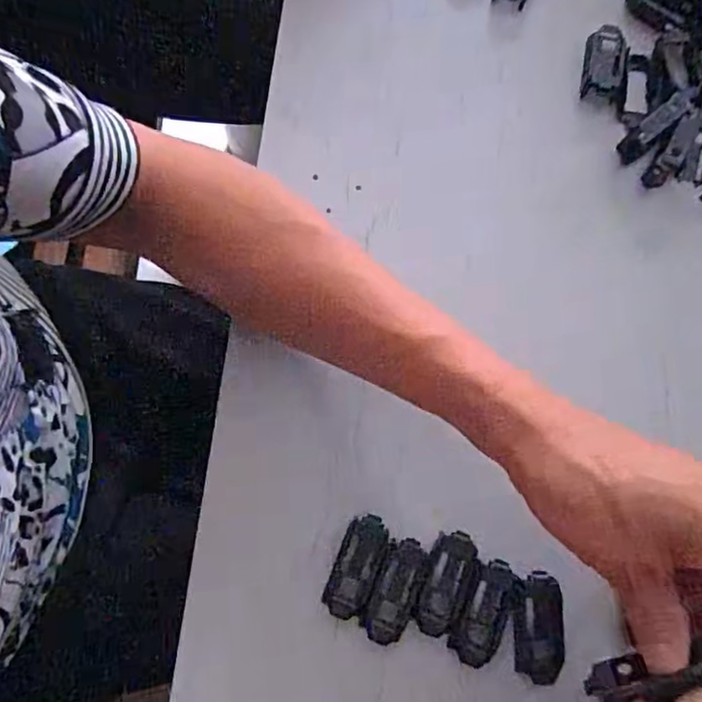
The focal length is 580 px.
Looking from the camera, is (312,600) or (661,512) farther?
(312,600)

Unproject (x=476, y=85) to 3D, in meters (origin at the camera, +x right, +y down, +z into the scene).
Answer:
(0.083, -0.177, 0.386)

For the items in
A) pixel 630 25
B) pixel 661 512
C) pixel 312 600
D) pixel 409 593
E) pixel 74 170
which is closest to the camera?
pixel 661 512

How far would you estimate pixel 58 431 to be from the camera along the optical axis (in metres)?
0.380

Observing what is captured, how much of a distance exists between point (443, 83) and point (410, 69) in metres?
0.025

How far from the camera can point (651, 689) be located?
0.221 metres

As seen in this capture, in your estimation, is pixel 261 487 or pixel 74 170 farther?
pixel 261 487

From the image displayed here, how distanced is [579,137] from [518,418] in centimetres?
23.1

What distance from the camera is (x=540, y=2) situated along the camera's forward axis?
0.378 meters

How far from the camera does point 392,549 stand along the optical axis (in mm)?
294

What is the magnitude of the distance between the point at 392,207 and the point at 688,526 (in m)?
0.282

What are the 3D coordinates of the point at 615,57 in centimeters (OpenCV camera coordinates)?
(16.4, -18.3, 36.0)

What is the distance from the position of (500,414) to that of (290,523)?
15.3 cm

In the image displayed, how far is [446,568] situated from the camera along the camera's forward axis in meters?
0.291

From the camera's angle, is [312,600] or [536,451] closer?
[536,451]

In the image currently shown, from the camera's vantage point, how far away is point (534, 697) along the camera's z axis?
28.2 cm

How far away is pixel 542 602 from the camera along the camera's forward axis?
0.930ft

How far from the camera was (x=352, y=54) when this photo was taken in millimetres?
407

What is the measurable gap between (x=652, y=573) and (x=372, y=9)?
15.03 inches

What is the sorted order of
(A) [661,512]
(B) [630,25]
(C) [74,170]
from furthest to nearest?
(B) [630,25]
(C) [74,170]
(A) [661,512]

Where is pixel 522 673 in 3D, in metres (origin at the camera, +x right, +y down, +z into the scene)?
(0.085, 0.160, 0.287)

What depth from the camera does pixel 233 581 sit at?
0.320m

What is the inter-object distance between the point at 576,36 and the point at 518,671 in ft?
1.231
